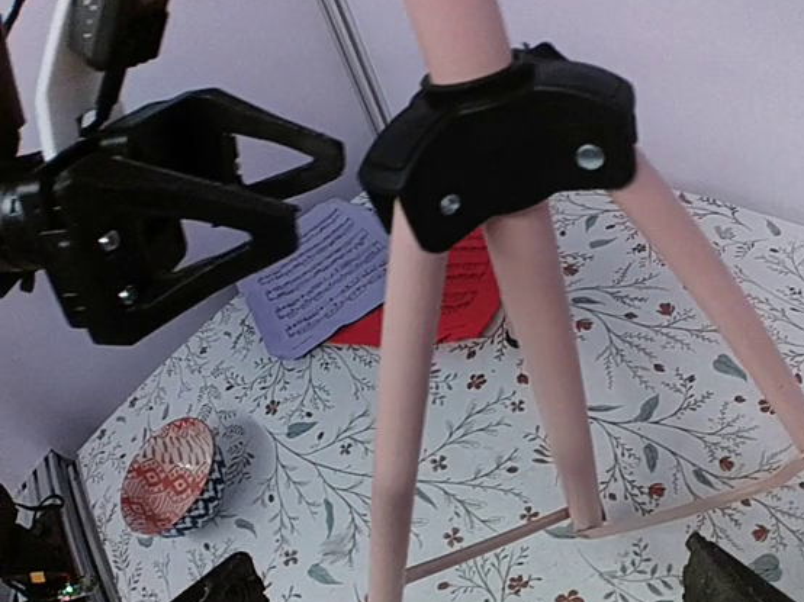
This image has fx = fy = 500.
Looking through the camera, which side of the tripod leg at (649, 202) does the red page at (472, 295) not sit on, left or right? -> Right
If the lens is focused on the red page at (472, 295), should I tell the photographer to turn the focus farther or nearer to sharpen the tripod leg at (649, 202)? -> Nearer
Starting your eye at the red page at (472, 295) in the image and moving it to the tripod leg at (649, 202), does your gaze move left or right? -> Right
Someone says the tripod leg at (649, 202) is nearer to the camera than the red page at (472, 295). Are they right? -> Yes
